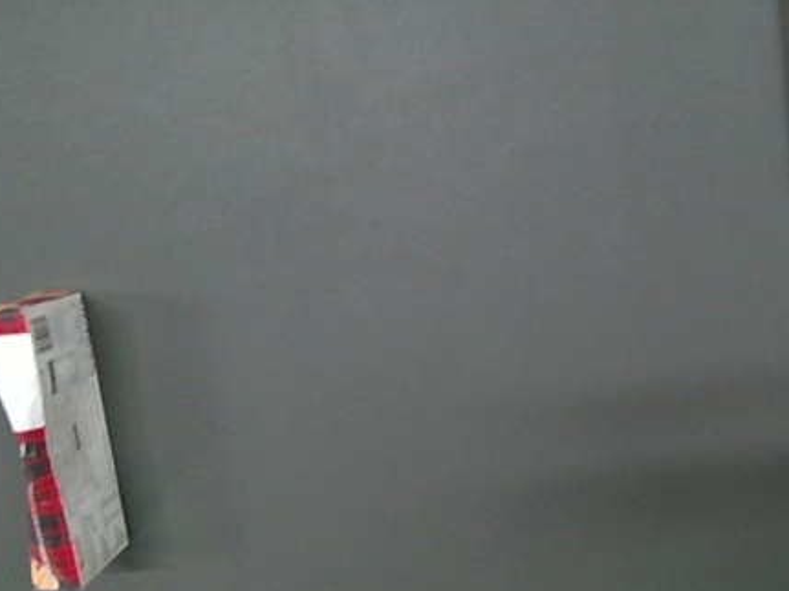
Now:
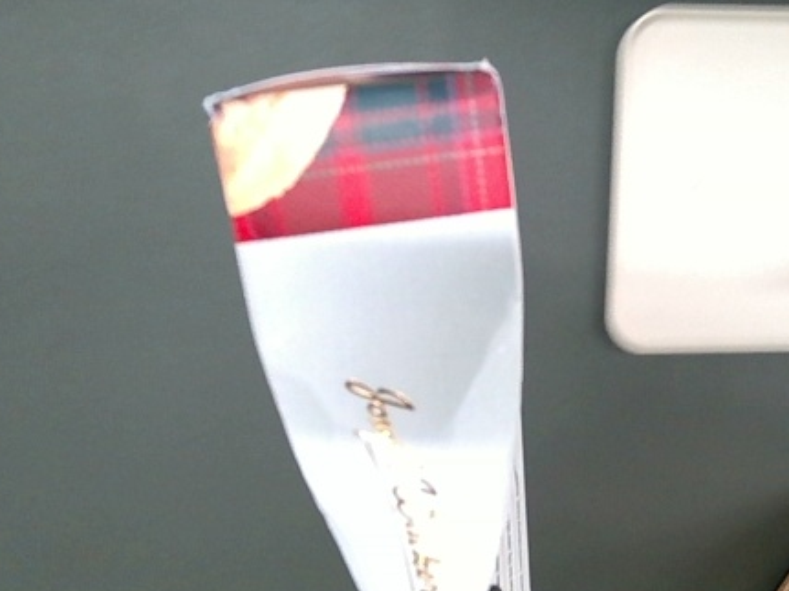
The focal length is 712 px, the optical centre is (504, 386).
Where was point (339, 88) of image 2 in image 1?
moved
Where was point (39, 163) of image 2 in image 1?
[227, 118]
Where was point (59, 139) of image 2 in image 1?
[243, 90]
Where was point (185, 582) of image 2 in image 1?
[403, 532]
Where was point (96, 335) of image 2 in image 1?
[293, 283]
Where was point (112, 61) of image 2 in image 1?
[284, 1]
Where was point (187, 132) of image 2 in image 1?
[360, 58]
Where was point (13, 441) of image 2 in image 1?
[228, 405]
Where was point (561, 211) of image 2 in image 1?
[744, 65]
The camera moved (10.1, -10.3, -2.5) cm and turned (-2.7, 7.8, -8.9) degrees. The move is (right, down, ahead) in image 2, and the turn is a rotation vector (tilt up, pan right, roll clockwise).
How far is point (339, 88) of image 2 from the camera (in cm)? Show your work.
Same point in image 1: it moved, so can't triangulate
Depth ~ 10.2 cm
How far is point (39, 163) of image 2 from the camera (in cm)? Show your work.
Same point in image 1: (227, 118)
Lens distortion: small
Corrected for the turn = (227, 118) rotated by (2.7, -7.8, 8.9) degrees = (154, 10)
Shift in y = 10 - 163 = -153 px
Pixels from centre = 10 - 386 = -376 px
Depth = (focal length * move down - pixels from centre * move ahead) / shift = (712 * (-10.3) - (-376) * (-2.5)) / (-153) = (-7333.6 - 940) / (-153) = -8273.6 / (-153) = 54.1 cm
